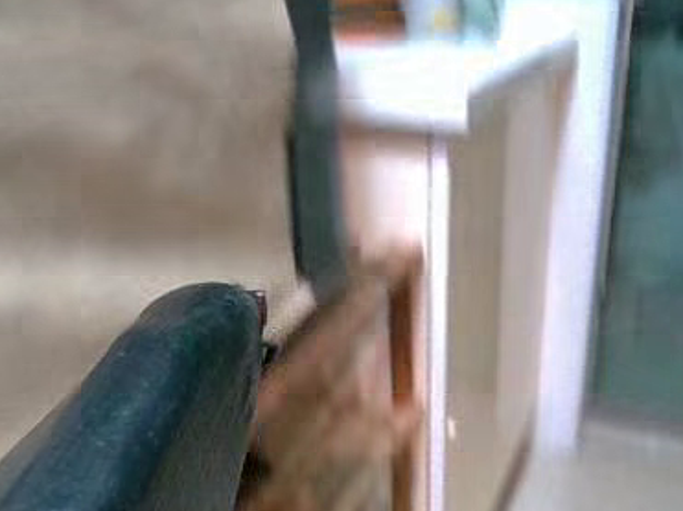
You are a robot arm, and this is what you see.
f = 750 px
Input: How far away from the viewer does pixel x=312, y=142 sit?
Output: The depth is 0.548m.
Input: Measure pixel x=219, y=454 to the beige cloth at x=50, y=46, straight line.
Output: The distance is about 0.288m.
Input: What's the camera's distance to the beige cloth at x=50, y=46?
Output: Looks like 0.327m.
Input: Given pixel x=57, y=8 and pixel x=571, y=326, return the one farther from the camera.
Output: I'd go with pixel x=571, y=326.
